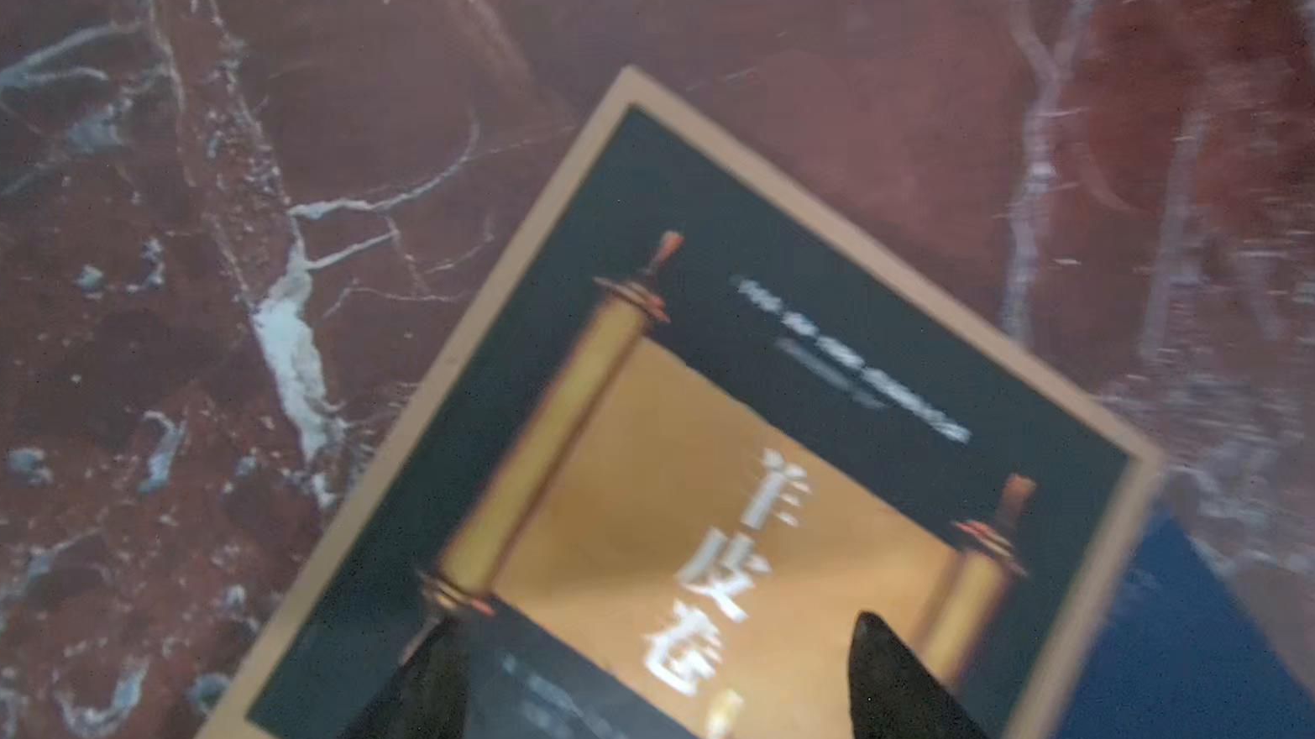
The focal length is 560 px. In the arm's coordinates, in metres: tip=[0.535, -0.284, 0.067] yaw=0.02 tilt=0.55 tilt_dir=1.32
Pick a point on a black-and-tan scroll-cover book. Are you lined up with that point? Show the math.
Black-and-tan scroll-cover book: pixel (718, 441)
Where the gripper would land: (641, 586)
Offset right in the picture: about 0.016 m
Offset up in the picture: about 0.028 m
Picture right, in the arm's axes = (cos(yaw), sin(yaw)) = (cos(0.02), sin(0.02)) = (1.000, 0.020)
Picture up, in the arm's axes = (-sin(yaw), cos(yaw)) = (-0.020, 1.000)
Move = offset right * picture right + offset up * picture up = 0.016 * (1.000, 0.020) + 0.028 * (-0.020, 1.000) = (0.015, 0.028) m
Target = tip + move = (0.535, -0.284) + (0.015, 0.028) = (0.550, -0.256) m
Length of the move = sqrt(0.015^2 + 0.028^2) = 0.032 m
Lined up (within 0.02 m)? 0.032 >= 0.02, so no
